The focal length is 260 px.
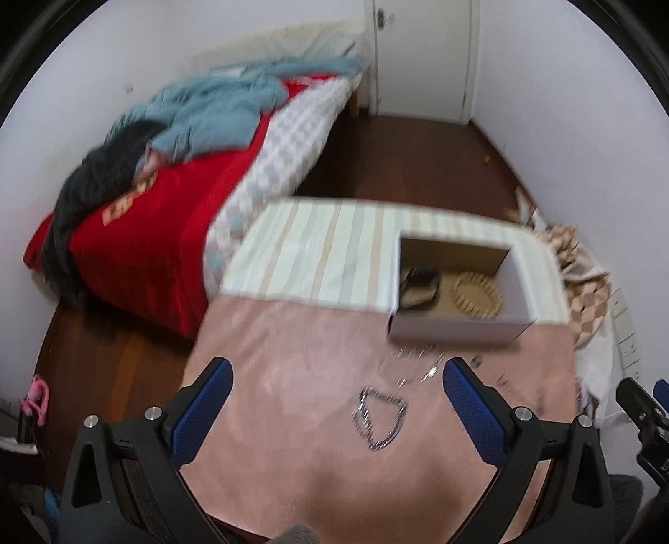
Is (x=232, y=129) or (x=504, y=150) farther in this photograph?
(x=504, y=150)

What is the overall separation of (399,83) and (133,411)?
2.686m

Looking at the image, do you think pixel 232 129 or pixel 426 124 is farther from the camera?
pixel 426 124

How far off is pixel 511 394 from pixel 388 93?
2319mm

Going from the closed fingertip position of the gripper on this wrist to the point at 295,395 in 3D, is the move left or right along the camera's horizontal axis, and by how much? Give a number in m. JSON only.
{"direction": "left", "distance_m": 0.048}

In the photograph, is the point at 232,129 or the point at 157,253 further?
the point at 232,129

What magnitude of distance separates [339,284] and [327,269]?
3.4cm

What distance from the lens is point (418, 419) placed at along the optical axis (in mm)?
250

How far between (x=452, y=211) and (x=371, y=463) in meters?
1.147

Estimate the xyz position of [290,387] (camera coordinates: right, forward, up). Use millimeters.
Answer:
(-54, 283, -122)

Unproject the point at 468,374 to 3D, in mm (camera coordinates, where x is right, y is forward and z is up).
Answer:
(53, 88, -36)

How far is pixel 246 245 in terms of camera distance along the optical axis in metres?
0.420

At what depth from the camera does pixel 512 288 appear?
0.290 metres

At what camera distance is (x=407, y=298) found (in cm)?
34.2

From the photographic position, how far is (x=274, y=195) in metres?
0.519

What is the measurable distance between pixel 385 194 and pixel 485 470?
118.5 centimetres

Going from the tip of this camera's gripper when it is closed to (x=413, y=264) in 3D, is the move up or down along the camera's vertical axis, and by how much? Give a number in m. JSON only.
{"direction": "up", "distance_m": 0.063}

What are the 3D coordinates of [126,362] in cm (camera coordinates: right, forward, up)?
(-84.1, 73.5, -31.5)

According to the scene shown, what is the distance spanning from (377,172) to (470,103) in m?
1.388

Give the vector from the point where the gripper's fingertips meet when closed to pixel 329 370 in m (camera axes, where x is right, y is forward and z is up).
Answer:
(-0.008, 0.163, -0.068)

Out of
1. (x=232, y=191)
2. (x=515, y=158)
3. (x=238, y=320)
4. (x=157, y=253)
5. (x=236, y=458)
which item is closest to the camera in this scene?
(x=236, y=458)

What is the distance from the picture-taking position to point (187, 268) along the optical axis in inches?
15.61

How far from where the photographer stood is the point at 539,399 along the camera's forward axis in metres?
0.234

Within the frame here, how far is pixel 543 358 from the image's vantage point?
0.265 meters

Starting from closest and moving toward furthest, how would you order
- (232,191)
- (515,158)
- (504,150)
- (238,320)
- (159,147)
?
1. (238,320)
2. (232,191)
3. (159,147)
4. (515,158)
5. (504,150)

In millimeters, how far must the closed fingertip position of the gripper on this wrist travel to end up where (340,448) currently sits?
181

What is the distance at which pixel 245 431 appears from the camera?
0.825 ft
